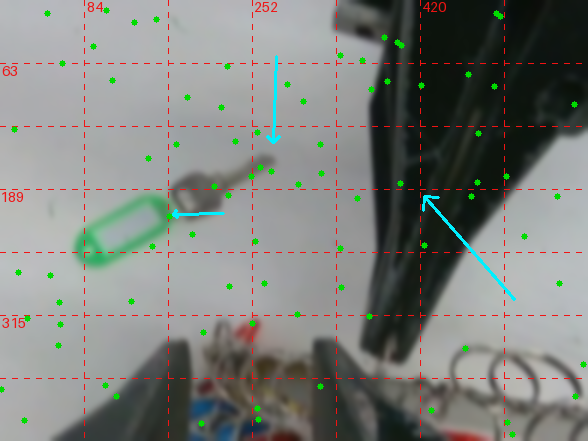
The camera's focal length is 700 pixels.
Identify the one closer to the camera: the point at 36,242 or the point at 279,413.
the point at 279,413

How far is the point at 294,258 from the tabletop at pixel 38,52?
approximately 200 mm

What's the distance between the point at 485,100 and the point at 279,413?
approximately 110 mm

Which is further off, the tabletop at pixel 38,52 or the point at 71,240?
the tabletop at pixel 38,52

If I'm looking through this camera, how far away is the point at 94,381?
approximately 277 mm

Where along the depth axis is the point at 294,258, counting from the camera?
approximately 307 mm

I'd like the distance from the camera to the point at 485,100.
approximately 146 mm

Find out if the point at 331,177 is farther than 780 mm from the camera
no

